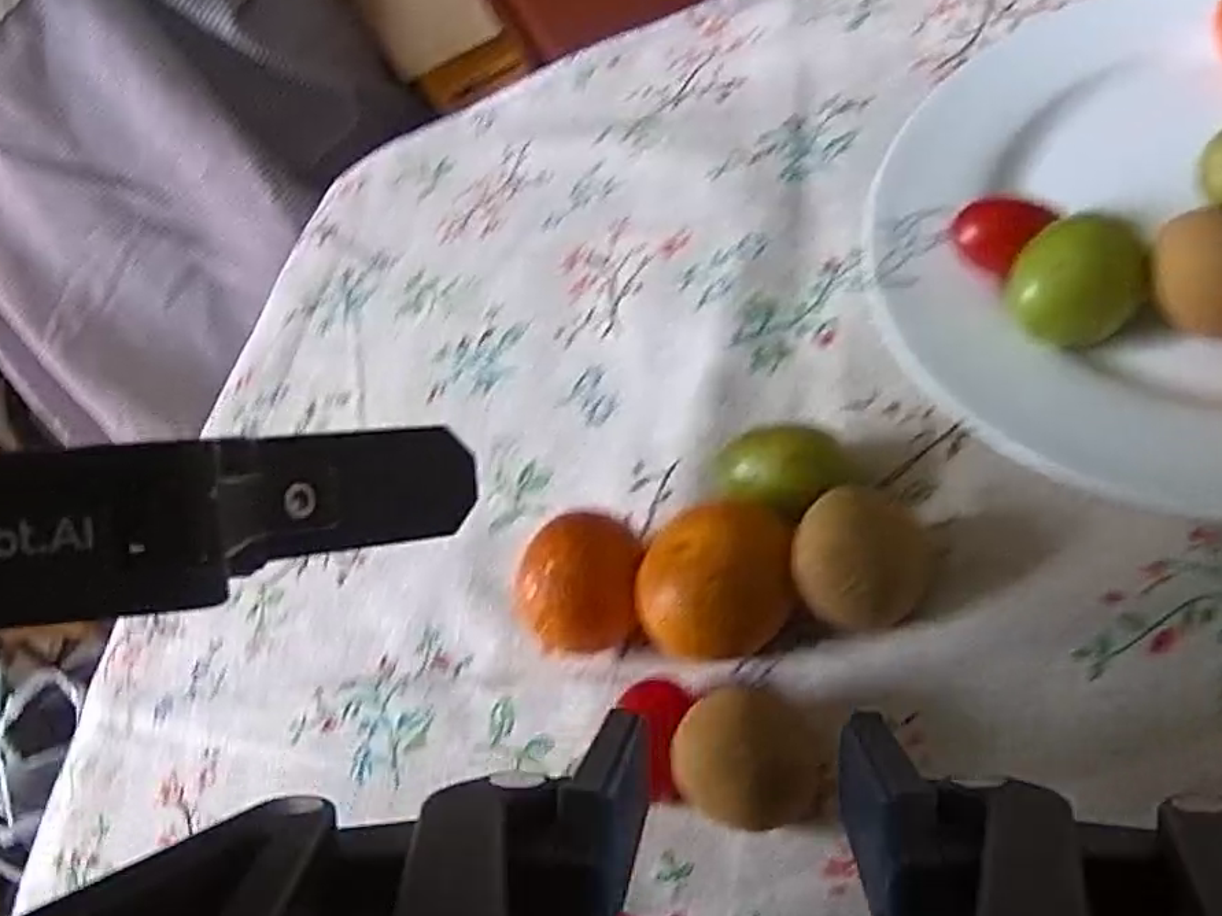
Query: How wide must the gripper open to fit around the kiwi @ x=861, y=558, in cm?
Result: 2.9 cm
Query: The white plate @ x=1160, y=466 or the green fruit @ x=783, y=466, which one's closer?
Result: the white plate
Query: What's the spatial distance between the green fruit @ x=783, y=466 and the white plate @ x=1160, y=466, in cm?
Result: 7.9 cm
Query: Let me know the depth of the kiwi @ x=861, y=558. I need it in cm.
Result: 19.5 cm
